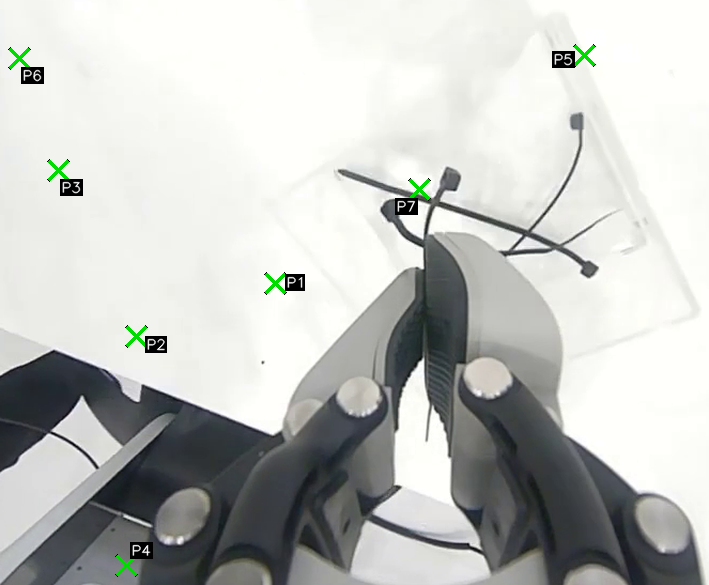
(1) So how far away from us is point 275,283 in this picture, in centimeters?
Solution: 21.1 centimetres
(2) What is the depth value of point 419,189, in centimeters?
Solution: 16.9 centimetres
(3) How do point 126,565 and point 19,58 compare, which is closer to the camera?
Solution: Point 19,58
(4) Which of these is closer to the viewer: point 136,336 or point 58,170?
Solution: Point 58,170
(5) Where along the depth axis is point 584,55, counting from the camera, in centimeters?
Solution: 13.1 centimetres
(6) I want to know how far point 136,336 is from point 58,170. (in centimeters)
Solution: 8.4 centimetres
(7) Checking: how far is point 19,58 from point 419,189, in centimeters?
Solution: 15.0 centimetres
